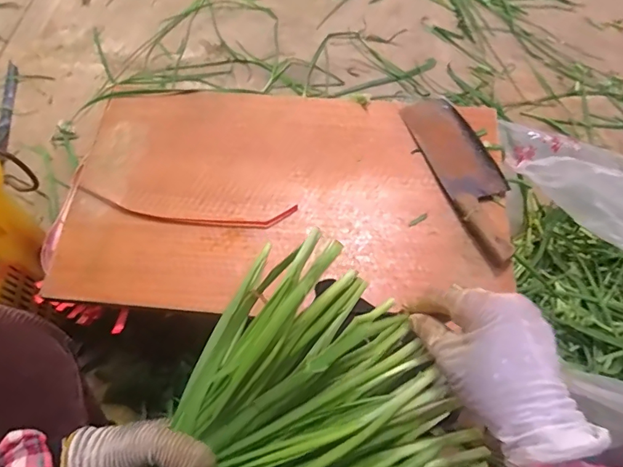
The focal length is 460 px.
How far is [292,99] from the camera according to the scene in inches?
27.55

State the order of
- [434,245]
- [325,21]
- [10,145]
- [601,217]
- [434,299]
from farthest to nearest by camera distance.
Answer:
[325,21] > [10,145] > [601,217] > [434,245] > [434,299]

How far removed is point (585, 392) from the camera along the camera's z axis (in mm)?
551

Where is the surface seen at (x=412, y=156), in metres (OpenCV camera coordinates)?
(0.148, -0.114, 0.672)

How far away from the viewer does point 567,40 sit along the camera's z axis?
1.175 m

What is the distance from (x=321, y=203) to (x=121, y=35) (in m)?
0.898

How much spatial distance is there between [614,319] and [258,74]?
91.1 cm

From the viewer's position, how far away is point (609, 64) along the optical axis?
114.4cm

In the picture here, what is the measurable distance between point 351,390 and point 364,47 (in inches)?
39.47

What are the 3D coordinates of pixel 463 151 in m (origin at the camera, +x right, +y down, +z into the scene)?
(0.222, -0.121, 0.671)

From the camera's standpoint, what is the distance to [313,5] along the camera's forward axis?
1.230 meters

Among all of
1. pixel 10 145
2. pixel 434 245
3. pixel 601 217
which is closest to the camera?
pixel 434 245

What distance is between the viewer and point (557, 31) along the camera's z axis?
3.880 feet

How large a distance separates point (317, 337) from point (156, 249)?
0.324 metres

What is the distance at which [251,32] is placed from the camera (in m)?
1.187

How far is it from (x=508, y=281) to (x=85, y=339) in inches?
28.83

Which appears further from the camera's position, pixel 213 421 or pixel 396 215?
pixel 396 215

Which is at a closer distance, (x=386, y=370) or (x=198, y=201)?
(x=386, y=370)

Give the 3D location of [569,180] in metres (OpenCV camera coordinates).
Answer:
(0.410, -0.084, 0.730)

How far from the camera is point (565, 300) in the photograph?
30.85 inches

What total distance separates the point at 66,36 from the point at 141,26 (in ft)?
0.689

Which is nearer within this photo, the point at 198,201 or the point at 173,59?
the point at 198,201

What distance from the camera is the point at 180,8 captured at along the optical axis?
1230mm
